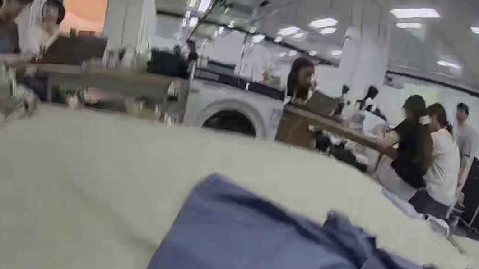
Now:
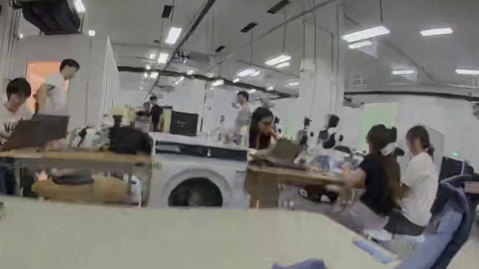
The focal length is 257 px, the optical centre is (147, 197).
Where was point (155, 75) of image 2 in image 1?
[194, 22]
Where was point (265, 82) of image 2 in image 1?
[308, 45]
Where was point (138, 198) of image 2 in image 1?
[170, 123]
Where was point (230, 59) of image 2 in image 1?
[273, 16]
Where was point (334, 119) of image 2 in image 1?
[373, 90]
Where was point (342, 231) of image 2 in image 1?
[372, 183]
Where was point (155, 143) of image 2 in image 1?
[194, 69]
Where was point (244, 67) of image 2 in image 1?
[287, 25]
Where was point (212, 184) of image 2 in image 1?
[247, 120]
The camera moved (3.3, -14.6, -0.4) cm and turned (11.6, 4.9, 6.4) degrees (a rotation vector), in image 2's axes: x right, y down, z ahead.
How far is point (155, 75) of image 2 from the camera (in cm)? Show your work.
Same point in image 1: (194, 22)
Lens distortion: too large to triangulate
Depth ≈ 777.7 cm
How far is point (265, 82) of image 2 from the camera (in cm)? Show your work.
Same point in image 1: (308, 45)
Lens distortion: too large to triangulate
Depth ≈ 776.6 cm
